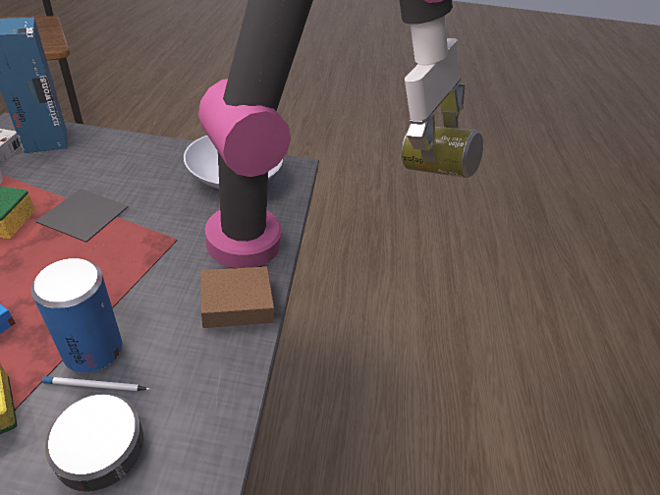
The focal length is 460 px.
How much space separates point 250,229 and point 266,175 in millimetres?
81

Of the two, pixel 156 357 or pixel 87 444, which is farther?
pixel 156 357

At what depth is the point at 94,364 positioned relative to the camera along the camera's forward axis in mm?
490

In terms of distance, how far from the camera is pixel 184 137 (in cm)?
209.6

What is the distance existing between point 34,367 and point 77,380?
0.056m

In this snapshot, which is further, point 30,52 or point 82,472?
point 30,52

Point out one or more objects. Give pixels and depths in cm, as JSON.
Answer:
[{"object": "pen", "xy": [93, 384], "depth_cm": 48.7}, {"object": "tile", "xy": [82, 215], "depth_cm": 68.1}]

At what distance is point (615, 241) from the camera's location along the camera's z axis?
1910 mm

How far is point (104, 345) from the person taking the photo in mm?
484

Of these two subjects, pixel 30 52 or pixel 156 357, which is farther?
pixel 30 52

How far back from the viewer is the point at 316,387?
4.125 ft

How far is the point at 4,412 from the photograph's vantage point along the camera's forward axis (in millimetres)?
423

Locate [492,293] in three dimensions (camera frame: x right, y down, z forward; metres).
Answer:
(0.539, 0.153, 1.611)

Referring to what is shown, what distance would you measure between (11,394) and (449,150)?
0.657 meters

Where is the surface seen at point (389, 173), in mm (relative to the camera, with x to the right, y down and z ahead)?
(256, -327, 2078)

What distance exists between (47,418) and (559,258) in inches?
68.86

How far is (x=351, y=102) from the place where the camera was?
2.552 m

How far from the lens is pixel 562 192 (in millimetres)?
2129
